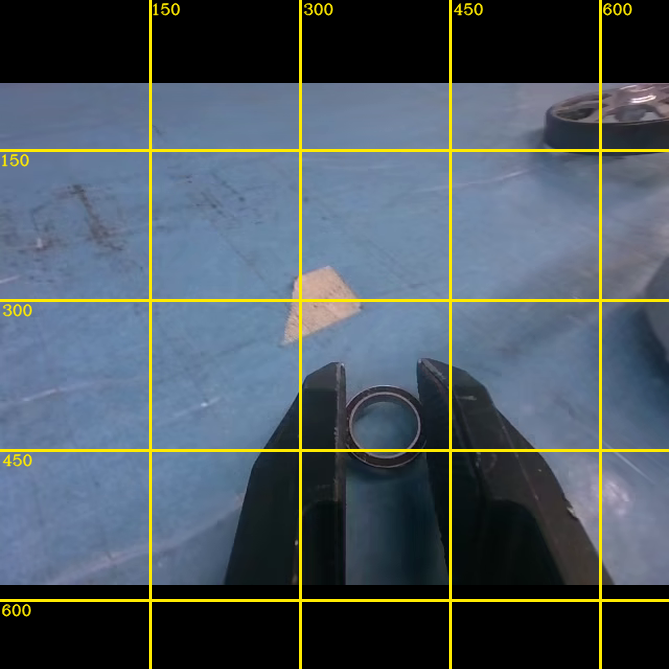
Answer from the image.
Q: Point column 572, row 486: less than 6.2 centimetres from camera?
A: no
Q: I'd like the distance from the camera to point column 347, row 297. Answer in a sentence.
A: The distance between the lens and point column 347, row 297 is 13.9 centimetres.
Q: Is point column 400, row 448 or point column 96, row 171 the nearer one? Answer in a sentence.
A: Of point column 400, row 448 and point column 96, row 171, the camera is closer to point column 400, row 448.
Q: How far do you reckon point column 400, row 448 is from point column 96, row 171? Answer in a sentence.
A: The 3D distance between point column 400, row 448 and point column 96, row 171 comes to 19.1 centimetres.
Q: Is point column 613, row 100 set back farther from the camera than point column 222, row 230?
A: yes
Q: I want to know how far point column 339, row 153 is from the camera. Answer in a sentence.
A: In camera coordinates, point column 339, row 153 has a depth of 21.9 centimetres.
